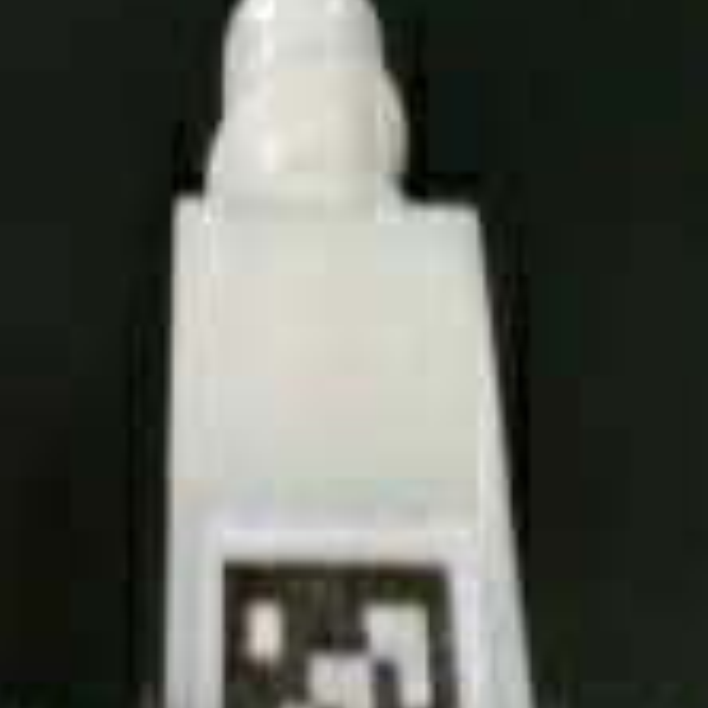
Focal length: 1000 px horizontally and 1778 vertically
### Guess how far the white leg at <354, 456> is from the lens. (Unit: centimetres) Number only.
8.6

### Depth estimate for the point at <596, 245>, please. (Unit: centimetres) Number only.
14.5

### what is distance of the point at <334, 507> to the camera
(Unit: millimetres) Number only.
85

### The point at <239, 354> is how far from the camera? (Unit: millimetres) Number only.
88

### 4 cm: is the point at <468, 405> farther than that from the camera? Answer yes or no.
yes

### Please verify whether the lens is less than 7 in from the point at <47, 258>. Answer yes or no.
yes

